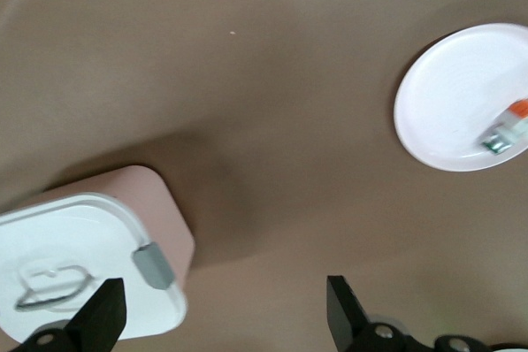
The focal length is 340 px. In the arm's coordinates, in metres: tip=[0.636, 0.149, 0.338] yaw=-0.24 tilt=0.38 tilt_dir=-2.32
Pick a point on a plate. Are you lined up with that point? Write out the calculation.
Plate: pixel (455, 90)
Going straight down, the gripper lands at: (285, 96)
Gap right in the picture ≈ 0.214 m
Gap up in the picture ≈ 0.017 m
Picture right, in the arm's axes = (cos(yaw), sin(yaw)) = (cos(-0.24), sin(-0.24)) = (0.971, -0.238)
Picture up, in the arm's axes = (-sin(yaw), cos(yaw)) = (0.238, 0.971)
Move = gap right × picture right + gap up × picture up = 0.214 × (0.971, -0.238) + 0.017 × (0.238, 0.971) = (0.212, -0.034) m
New position = tip + move = (0.636, 0.149) + (0.212, -0.034) = (0.848, 0.115) m
Distance to move = √(0.212² + (-0.034)²) = 0.215 m
Lined up (within 0.02 m)? 0.215 ≥ 0.02, so no
